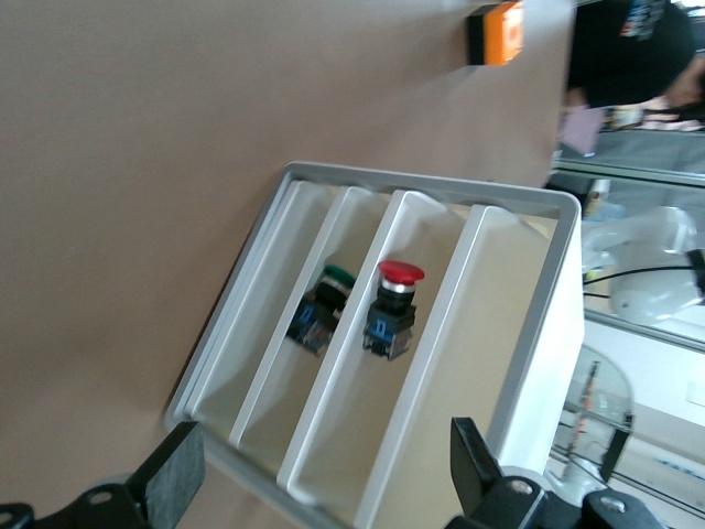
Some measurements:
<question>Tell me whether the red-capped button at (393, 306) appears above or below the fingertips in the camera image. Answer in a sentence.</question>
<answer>The red-capped button at (393, 306) appears above the fingertips in the camera image.</answer>
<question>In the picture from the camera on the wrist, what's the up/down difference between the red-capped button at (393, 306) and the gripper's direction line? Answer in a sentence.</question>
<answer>The red-capped button at (393, 306) is 0.6 inches up.</answer>
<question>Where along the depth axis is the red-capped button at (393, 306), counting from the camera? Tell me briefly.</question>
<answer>Estimated at 13.9 inches.</answer>
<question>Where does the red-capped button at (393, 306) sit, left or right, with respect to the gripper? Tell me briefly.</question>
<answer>Right!</answer>
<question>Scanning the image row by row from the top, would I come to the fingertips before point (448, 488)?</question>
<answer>Yes.</answer>
